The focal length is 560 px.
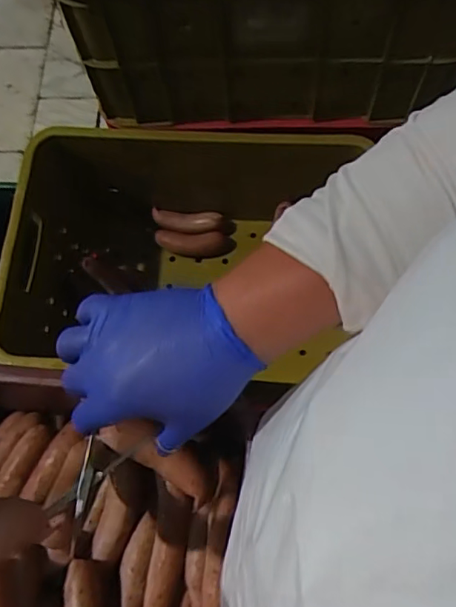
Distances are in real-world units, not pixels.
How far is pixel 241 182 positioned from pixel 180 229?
0.15 meters

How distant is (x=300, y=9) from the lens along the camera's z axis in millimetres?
620

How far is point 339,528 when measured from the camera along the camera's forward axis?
0.24 metres

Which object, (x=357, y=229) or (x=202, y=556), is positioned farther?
(x=202, y=556)

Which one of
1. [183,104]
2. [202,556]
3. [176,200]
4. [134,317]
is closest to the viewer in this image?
[134,317]

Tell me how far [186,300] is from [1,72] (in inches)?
67.97

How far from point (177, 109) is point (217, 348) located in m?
0.53

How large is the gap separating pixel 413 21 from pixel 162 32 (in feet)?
0.95

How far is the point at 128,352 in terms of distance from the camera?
369 mm

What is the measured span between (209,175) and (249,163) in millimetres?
76

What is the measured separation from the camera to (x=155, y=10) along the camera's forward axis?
0.63 meters

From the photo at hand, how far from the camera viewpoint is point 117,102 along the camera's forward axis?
77.9 centimetres

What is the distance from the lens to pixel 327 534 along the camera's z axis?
24.3 cm

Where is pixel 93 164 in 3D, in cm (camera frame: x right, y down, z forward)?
(-20.9, -21.6, 86.6)

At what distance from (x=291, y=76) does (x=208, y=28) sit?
0.13 meters

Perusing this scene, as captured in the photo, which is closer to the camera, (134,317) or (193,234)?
(134,317)

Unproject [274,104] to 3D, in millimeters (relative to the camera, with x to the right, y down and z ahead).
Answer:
(65, -276, 770)

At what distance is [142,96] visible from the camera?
76.1 cm

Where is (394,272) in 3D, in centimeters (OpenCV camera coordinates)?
(10.0, -1.9, 33.3)

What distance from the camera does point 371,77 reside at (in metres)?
0.71

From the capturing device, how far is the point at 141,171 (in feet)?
2.89

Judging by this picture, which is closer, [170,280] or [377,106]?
[377,106]

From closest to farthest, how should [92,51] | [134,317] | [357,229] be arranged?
[357,229] → [134,317] → [92,51]
